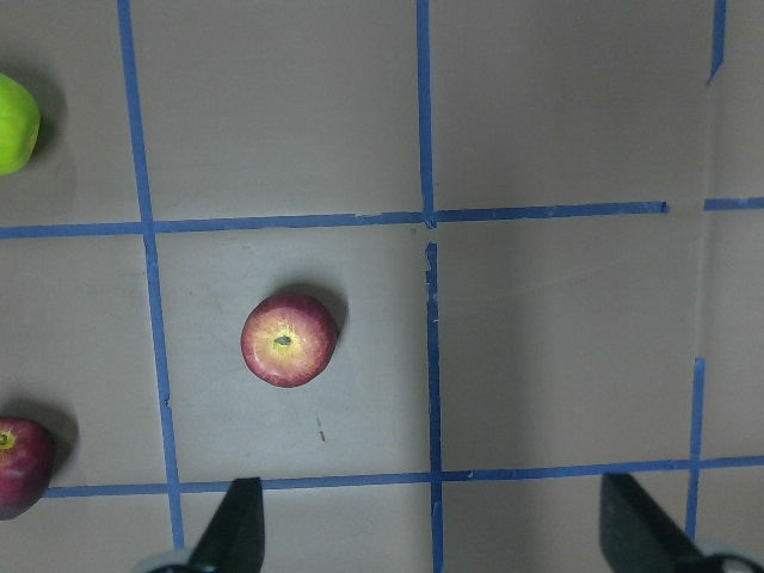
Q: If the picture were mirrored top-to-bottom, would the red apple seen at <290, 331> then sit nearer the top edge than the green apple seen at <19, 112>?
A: yes
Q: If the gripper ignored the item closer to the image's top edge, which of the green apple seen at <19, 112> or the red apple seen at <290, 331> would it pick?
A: the red apple
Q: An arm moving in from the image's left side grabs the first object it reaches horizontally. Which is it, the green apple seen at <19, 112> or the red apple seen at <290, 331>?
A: the green apple
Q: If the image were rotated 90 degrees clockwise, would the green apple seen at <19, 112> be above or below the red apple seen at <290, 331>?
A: above
